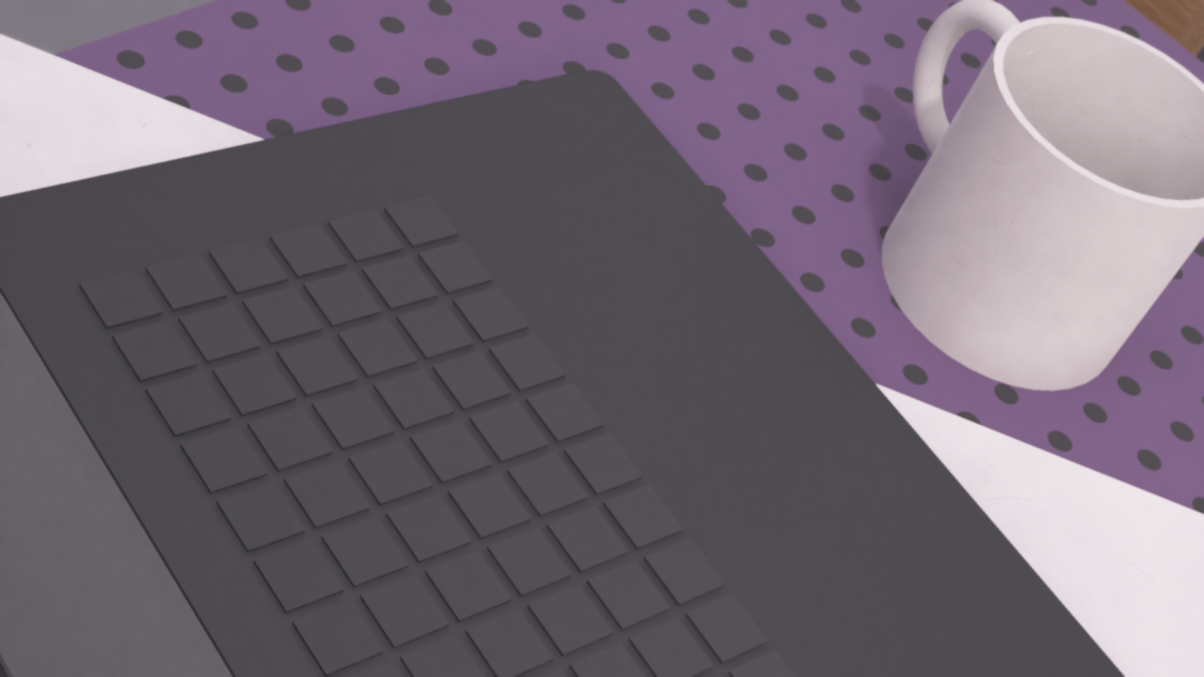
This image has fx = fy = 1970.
Prompt: the camera and the mug at pixel column 1034, row 220 more than 100 centimeters apart?
(a) Yes
(b) No
Response: b

Prompt: Tell me the distance between the mug at pixel column 1034, row 220 and the spot at pixel column 465, row 310.
(a) 17.1 centimeters
(b) 25.2 centimeters
Response: a

Prompt: Can you tell me whether the spot at pixel column 1098, row 196 or the spot at pixel column 198, row 491 is closer to the camera?
(a) the spot at pixel column 198, row 491
(b) the spot at pixel column 1098, row 196
Response: a

Prompt: distance from camera to the spot at pixel column 514, row 362?
(a) 54.4 centimeters
(b) 31.0 centimeters
Response: a

Prompt: how far away is the spot at pixel column 662, row 517 from the camera in this shot
(a) 163.3 centimeters
(b) 52.3 centimeters
(c) 92.4 centimeters
(d) 288.6 centimeters
Response: b

